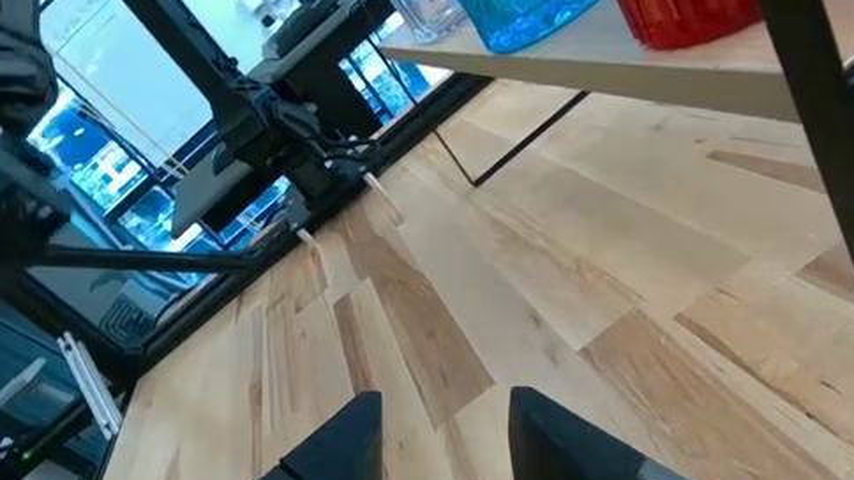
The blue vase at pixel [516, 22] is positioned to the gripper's right.
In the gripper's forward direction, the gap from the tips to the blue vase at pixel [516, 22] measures 13.3 cm.
